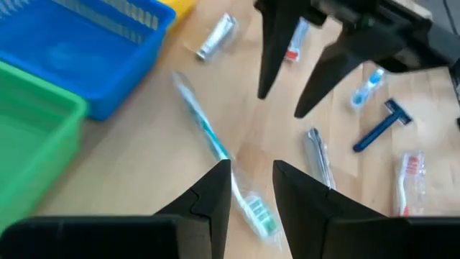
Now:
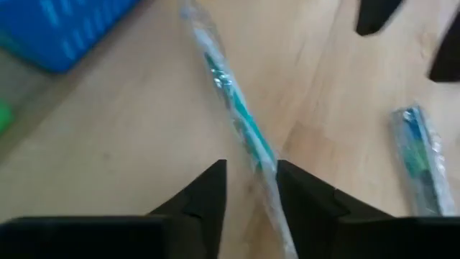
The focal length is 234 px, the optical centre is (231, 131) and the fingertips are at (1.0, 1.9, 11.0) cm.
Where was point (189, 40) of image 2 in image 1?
[176, 94]
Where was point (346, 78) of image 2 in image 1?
[274, 113]
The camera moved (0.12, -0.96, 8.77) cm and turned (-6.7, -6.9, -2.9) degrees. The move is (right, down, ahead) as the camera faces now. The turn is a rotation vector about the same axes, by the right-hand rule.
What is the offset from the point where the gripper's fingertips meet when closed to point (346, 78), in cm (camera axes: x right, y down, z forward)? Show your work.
Same point in image 1: (274, 113)
Lens distortion: small
Corrected for the turn = (274, 113) rotated by (6.7, 6.9, 2.9) degrees = (307, 87)
Parallax in x = 307 − 346 = -39 px
Pixels from centre = 307 − 231 = 76 px
Depth = (focal length × move right − pixels from centre × move ahead) ÷ parallax = (234 × 0.12 − 76 × 8.77) ÷ (-39) = (28.08 − 666.52) ÷ (-39) = -638.44 ÷ (-39) = 16.4 cm
Right of the camera = (x − centre x) × depth ÷ focal length = (346 − 231) × 16.4 ÷ 234 = 8.1 cm
Down from the camera = (y − centre y) × depth ÷ focal length = (78 − 131) × 16.4 ÷ 234 = -3.7 cm
From the fingertips = (right, down, depth) − fingertips = (8.1, -3.7, 16.4) − (1.0, 1.9, 11.0) = (7.1, -5.6, 5.4) cm
Would the fingertips close on that exact spot? no
